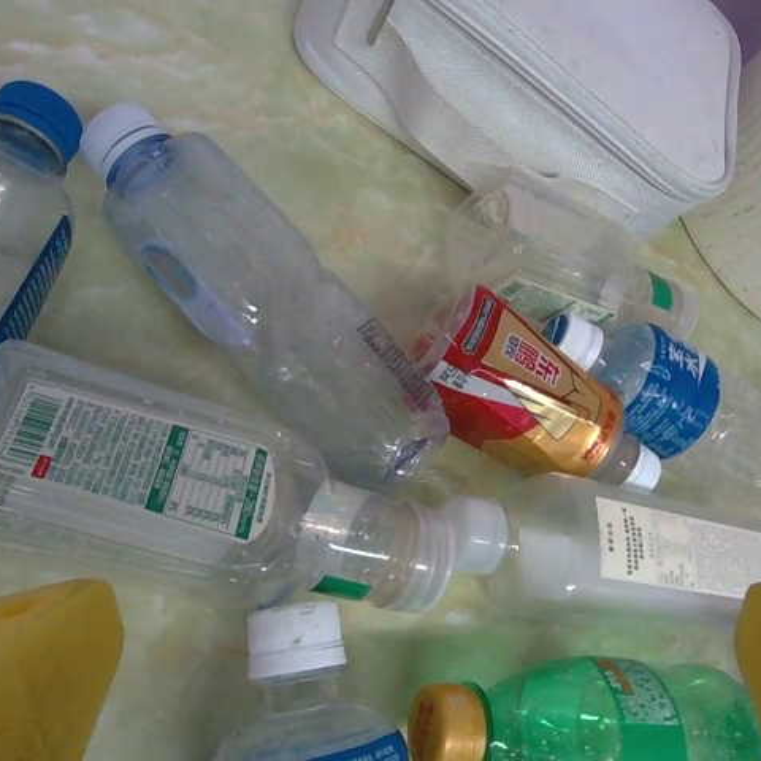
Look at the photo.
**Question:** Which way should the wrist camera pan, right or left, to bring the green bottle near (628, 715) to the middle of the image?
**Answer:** right

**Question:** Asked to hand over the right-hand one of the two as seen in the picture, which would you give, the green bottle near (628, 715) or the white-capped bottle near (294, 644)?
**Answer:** the green bottle

